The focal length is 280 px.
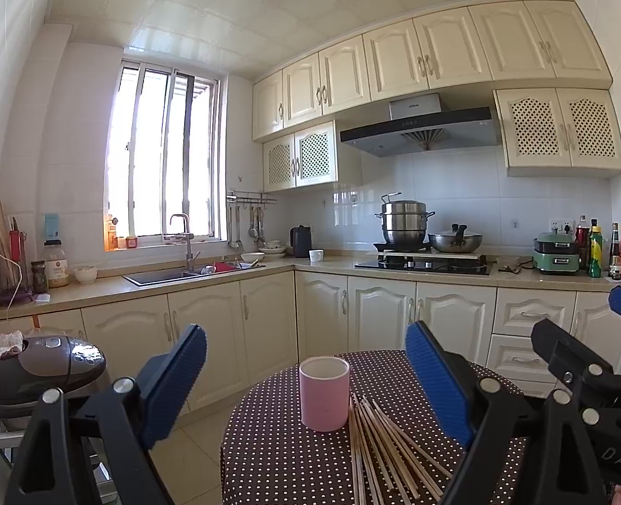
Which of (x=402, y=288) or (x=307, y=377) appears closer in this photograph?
(x=307, y=377)

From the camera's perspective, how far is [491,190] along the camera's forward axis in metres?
1.63

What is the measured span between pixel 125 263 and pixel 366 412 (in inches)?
69.22

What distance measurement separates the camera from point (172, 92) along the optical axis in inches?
73.15

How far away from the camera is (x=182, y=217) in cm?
197.8

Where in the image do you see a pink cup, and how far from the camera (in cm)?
(324, 393), 39.9 cm

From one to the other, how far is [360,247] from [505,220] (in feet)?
3.83

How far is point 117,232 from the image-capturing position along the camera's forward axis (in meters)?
1.62

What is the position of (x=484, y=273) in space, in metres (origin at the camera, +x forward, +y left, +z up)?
(1.288, -0.908, -0.107)

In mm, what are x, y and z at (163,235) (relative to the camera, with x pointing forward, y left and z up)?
(1852, 1054, 121)

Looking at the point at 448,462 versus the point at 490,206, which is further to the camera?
the point at 490,206

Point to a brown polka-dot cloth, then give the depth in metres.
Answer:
(293, 472), 0.319 metres

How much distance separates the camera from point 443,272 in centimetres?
138.6

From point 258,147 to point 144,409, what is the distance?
106.24 inches

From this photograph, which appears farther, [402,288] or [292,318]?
[292,318]

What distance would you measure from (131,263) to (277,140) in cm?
162.7

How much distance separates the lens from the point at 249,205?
244.0 cm

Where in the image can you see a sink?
[164,275]

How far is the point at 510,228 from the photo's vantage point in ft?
5.16

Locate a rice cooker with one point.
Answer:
(42, 369)

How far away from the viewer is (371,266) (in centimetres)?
168.4
